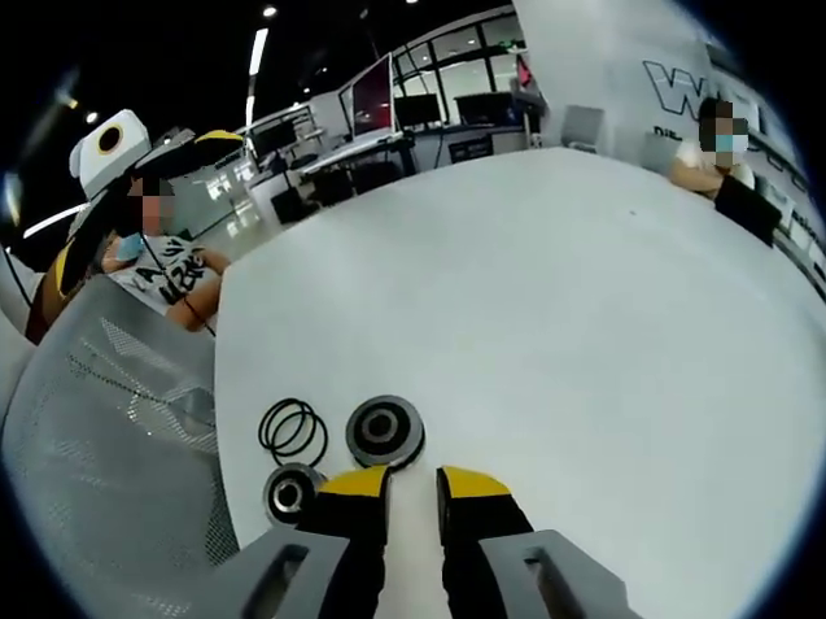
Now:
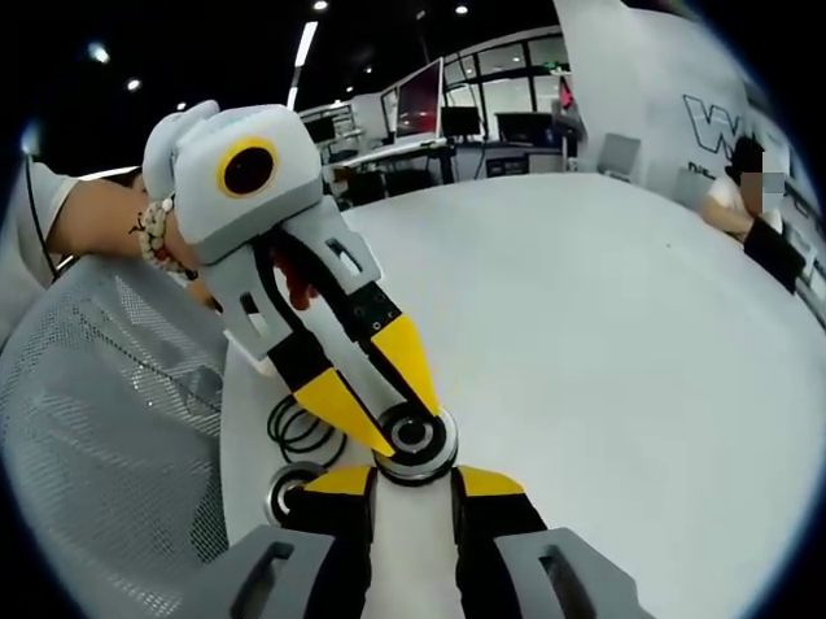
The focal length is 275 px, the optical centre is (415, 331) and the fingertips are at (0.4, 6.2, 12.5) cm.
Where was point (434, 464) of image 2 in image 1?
[403, 452]
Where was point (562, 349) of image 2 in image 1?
[525, 329]
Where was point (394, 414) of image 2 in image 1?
[364, 410]
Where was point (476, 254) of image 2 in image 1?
[439, 245]
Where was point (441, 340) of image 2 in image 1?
[409, 332]
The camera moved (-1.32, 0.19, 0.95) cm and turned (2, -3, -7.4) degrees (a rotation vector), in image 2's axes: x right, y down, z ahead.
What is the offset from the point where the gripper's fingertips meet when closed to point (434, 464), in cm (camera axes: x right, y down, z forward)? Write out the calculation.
In image 1: (403, 452)
Lens distortion: too large to triangulate
Estimated depth ≈ 11.3 cm
Right of the camera ≈ 0.9 cm
Down from the camera ≈ 6.0 cm
Offset = (right, down, depth) − fingertips = (0.9, 6.0, 11.3) − (0.4, 6.2, 12.5) = (0.5, -0.2, -1.2) cm
Is that point where the fingertips would close? yes
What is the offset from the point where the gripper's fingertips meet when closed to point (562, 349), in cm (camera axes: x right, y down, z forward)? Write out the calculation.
In image 1: (525, 329)
Lens distortion: too large to triangulate
Estimated depth ≈ 17.1 cm
Right of the camera ≈ 10.2 cm
Down from the camera ≈ 1.3 cm
Offset = (right, down, depth) − fingertips = (10.2, 1.3, 17.1) − (0.4, 6.2, 12.5) = (9.8, -4.9, 4.6) cm
Is that point where the fingertips would close? no
